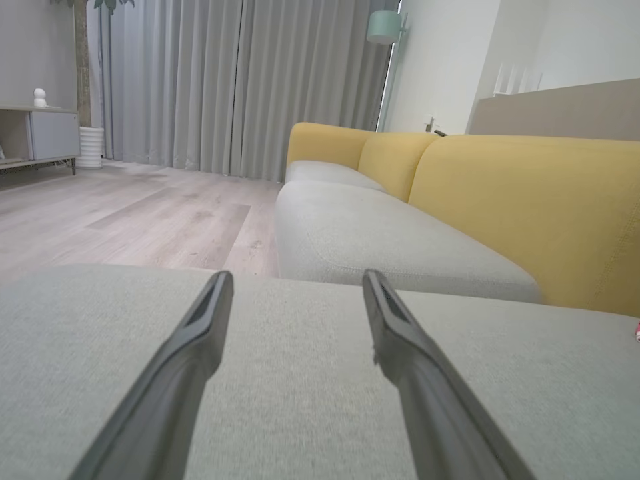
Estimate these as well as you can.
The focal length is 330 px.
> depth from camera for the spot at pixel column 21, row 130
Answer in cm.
~193.2 cm
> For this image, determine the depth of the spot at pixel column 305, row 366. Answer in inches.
~10.9 in
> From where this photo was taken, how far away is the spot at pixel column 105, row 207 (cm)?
~183.3 cm
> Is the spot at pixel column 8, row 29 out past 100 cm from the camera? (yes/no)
yes
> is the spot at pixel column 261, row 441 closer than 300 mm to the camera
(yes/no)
yes
